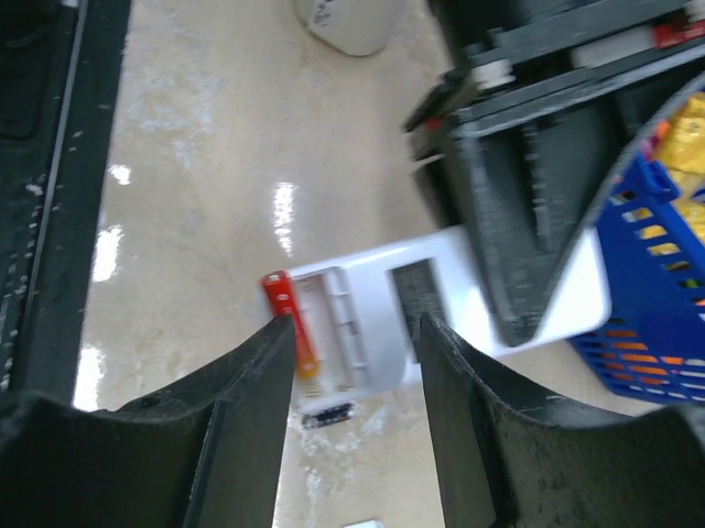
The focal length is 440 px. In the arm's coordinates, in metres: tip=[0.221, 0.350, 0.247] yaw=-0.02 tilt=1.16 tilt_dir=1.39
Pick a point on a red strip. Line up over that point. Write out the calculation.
Red strip: at (291, 305)
Spot straight below the gripper: (345, 327)
Offset right in the image ≈ -0.021 m
Offset up in the image ≈ 0.006 m
Image right, in the arm's axes = (cos(yaw), sin(yaw)) = (cos(-0.02), sin(-0.02)) = (1.000, -0.020)
Image up, in the arm's axes = (-sin(yaw), cos(yaw)) = (0.020, 1.000)
Move = offset right × image right + offset up × image up = -0.021 × (1.000, -0.020) + 0.006 × (0.020, 1.000) = (-0.021, 0.006) m
New position = tip + move = (0.221, 0.350) + (-0.021, 0.006) = (0.200, 0.356) m
Length of the move = √((-0.021)² + 0.006²) = 0.022 m
Lined up to begin with (within 0.02 m)? 0.022 ≥ 0.02, so no
